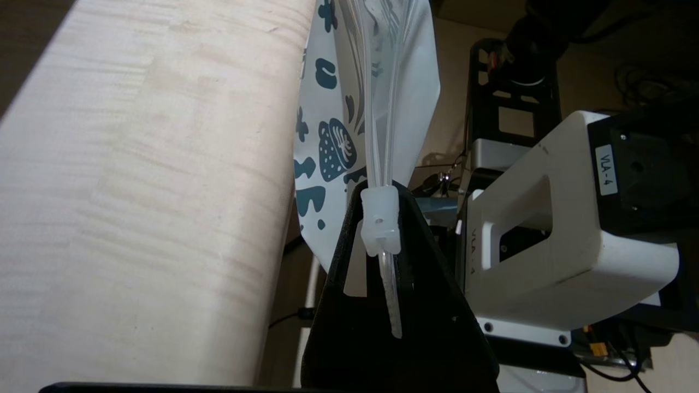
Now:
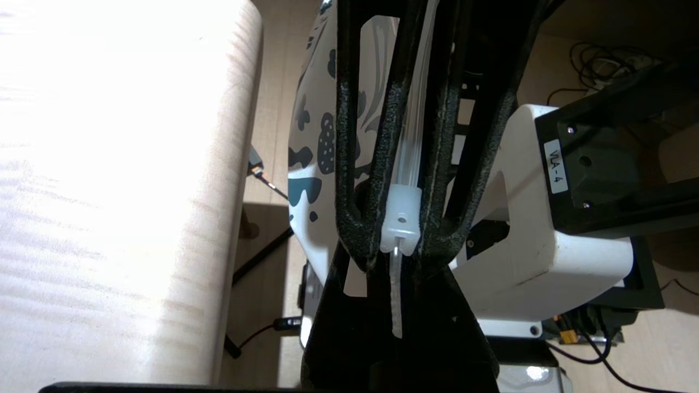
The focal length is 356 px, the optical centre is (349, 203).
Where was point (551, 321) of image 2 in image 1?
[581, 332]
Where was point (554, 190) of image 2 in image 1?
[603, 192]
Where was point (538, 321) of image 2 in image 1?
[567, 331]
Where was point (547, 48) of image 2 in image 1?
[591, 67]
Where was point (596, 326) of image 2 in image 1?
[628, 343]
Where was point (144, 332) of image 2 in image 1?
[213, 286]
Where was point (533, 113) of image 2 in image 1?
[586, 119]
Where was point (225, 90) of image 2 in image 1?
[293, 77]
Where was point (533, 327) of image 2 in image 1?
[561, 336]
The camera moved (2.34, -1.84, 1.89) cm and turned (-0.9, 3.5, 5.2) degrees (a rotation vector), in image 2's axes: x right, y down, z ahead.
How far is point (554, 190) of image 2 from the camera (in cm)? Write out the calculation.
Same point in image 1: (603, 192)
Lens distortion: small
Without the rotation = (603, 192) rotated by (0.9, -3.5, -5.2) degrees = (570, 166)
Shift in y = 166 - 190 = -24 px
Pixels from centre = 166 - 203 = -37 px
Depth = (focal length * move down - pixels from centre * move ahead) / shift = (356 * (-1.84) - (-37) * 1.89) / (-24) = (-655.04 - (-69.93)) / (-24) = -585.11 / (-24) = 24.4 cm
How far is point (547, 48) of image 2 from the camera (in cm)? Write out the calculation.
Same point in image 1: (591, 67)
Lens distortion: small
Without the rotation = (591, 67) rotated by (0.9, -3.5, -5.2) degrees = (549, 46)
Shift in x = 549 - 547 = 2 px, too small to triangulate
Depth: about 151.7 cm
